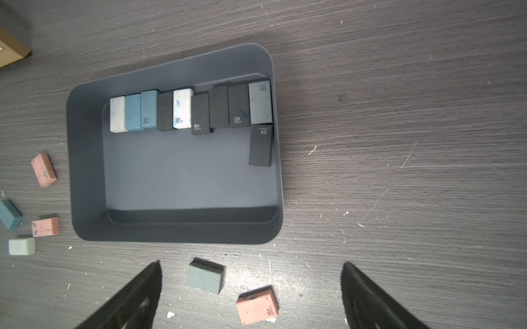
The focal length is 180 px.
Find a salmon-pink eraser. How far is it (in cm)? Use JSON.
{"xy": [257, 304], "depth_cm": 21.2}
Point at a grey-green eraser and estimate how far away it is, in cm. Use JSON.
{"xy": [205, 277], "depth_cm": 22.9}
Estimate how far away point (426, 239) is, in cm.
18.0
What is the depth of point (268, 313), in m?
0.21
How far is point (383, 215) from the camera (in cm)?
18.9
